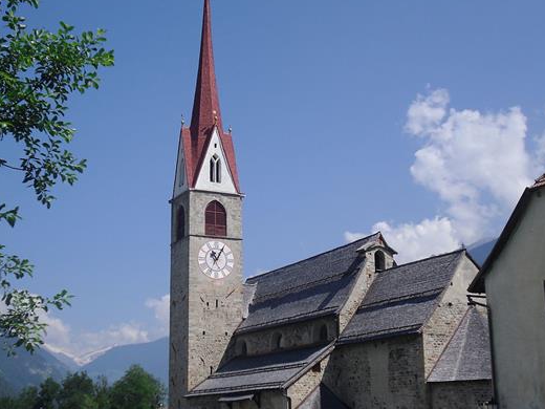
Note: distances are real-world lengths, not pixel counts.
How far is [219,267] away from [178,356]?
271 inches

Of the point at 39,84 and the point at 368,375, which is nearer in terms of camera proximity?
the point at 39,84

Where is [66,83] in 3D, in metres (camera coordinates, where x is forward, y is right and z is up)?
(13.74, -3.72, 2.18)

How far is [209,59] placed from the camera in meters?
60.6

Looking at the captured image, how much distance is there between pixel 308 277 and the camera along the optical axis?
51.4 metres

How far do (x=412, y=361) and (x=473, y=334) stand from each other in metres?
3.22

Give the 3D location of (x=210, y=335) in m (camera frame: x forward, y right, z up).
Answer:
(53.26, -4.37, -9.15)

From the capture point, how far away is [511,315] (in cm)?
2712

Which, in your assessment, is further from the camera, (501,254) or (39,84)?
(501,254)

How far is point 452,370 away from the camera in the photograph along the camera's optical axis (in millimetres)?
35796

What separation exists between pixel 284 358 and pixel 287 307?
4.61 metres

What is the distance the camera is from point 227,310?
178 ft

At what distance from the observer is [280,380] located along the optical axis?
4224 centimetres

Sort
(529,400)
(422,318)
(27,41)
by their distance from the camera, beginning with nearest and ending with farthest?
1. (27,41)
2. (529,400)
3. (422,318)

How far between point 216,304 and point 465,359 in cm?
2237

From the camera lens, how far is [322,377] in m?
42.5

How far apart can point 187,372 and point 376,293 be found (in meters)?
15.2

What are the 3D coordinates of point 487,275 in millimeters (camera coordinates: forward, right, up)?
(28676, 8004, -2638)

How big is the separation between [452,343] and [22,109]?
2890cm

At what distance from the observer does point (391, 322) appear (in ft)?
132

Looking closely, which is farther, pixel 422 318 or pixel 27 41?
pixel 422 318

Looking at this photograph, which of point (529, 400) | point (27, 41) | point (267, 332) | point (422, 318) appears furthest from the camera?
point (267, 332)

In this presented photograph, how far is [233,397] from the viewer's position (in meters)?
44.9
